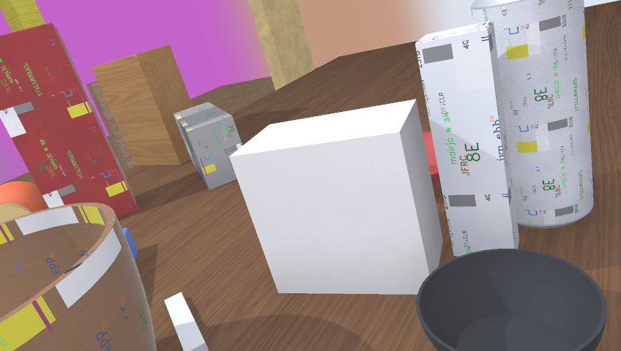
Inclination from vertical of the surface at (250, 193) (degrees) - 0 degrees
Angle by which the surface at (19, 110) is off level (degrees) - 90 degrees
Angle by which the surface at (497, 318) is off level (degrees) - 2 degrees
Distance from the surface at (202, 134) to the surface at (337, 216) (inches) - 10.7 inches
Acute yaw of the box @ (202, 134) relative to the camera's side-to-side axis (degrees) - 67 degrees
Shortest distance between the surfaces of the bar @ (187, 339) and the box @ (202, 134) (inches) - 7.8 inches
